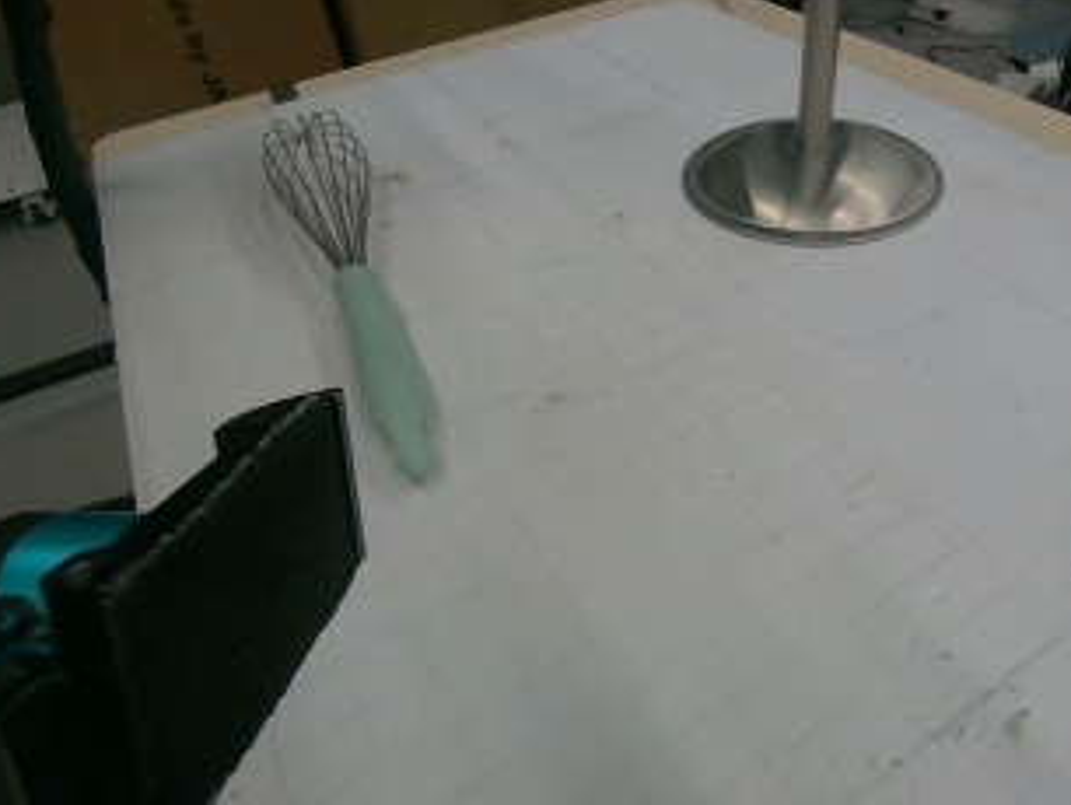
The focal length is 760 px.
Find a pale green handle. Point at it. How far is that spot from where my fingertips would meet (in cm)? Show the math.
Where the fingertips would meet: at (696, 428), depth ≈ 11.2 cm
Pale green handle: at (393, 376), depth ≈ 31.1 cm
Forward = object depth − fingertip depth = 31.1 − 11.2 = 19.9 cm
Right of the fingertips ≈ -10.8 cm
Down from the fingertips ≈ -1.0 cm
Total distance = √(forward² + right² + down²) = √(19.9² + (-10.8)² + (-1.0)²) = 22.7 cm
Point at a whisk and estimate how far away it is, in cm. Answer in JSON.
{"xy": [313, 159], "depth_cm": 50.1}
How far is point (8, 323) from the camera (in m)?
1.559
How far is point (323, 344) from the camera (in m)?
0.357
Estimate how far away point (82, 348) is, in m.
1.478
